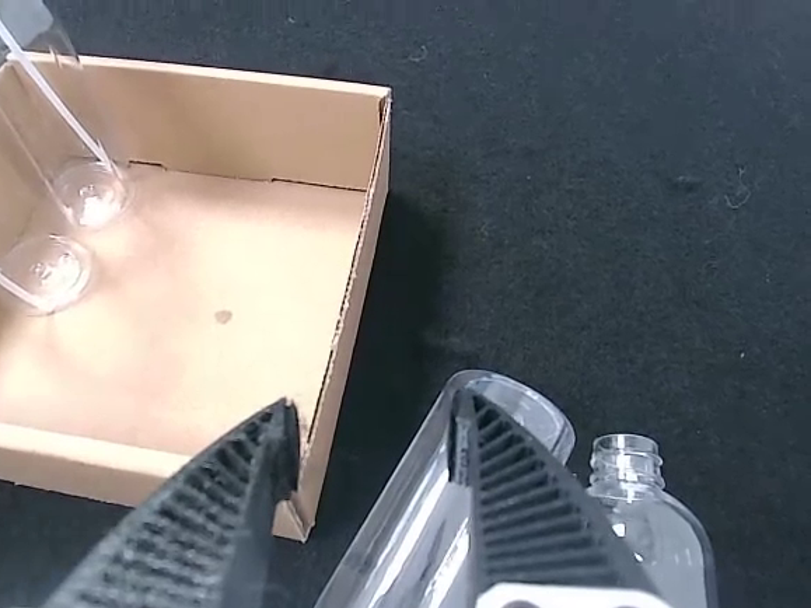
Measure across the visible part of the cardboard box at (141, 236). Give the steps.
Real span ≈ 15.0 cm
Edge pixels: (90, 498), (175, 66)
Span in the image = √((175 − 90)² + (498 − 66)²) = 440 px
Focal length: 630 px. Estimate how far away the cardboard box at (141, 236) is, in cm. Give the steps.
Distance from the camera = focal length × real span ÷ span in the image = 630 × 15.0 ÷ 440 = 21.5 cm
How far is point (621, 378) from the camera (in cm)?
22.3
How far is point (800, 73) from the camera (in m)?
0.292
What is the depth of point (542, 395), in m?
0.220
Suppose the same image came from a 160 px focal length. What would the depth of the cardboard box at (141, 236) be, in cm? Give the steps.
Distance from the camera = focal length × real span ÷ span in the image = 160 × 15.0 ÷ 440 = 5.5 cm
